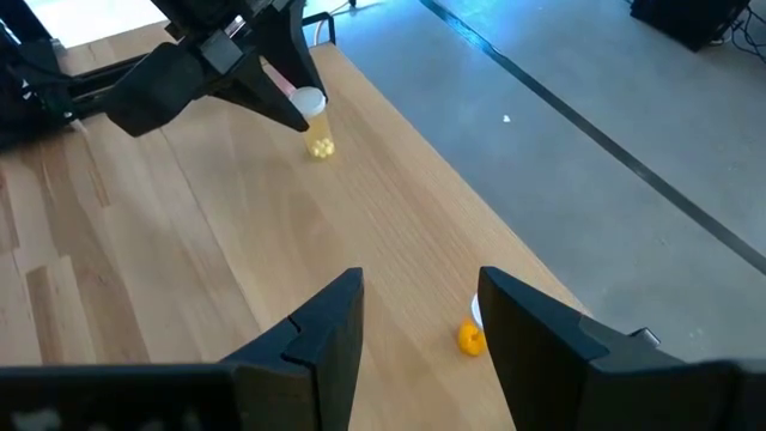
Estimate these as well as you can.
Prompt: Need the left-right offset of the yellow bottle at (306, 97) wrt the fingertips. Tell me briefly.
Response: Something like 7.4 cm to the left.

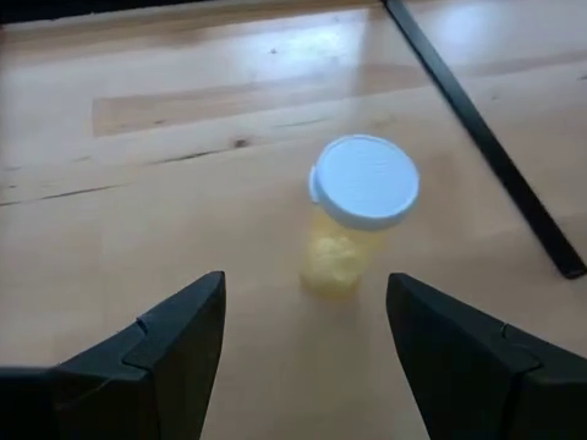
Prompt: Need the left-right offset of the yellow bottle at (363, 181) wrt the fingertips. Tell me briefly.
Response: Something like 1.2 cm to the right.

